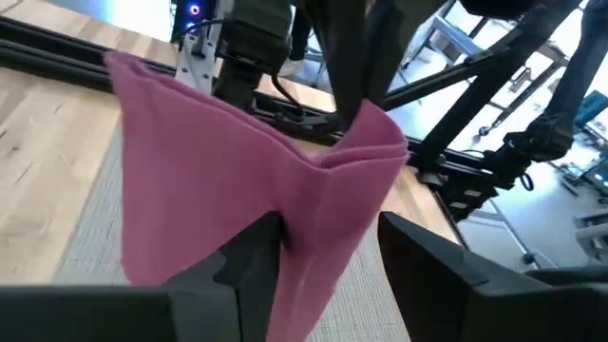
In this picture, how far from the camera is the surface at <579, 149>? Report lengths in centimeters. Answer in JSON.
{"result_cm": 329.6}
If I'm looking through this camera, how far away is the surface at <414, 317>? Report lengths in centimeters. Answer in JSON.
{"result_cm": 8.0}
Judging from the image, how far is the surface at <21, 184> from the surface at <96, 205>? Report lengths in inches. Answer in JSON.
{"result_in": 2.4}
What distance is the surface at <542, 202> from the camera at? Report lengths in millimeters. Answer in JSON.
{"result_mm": 2494}
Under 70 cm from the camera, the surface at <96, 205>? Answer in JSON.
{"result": true}
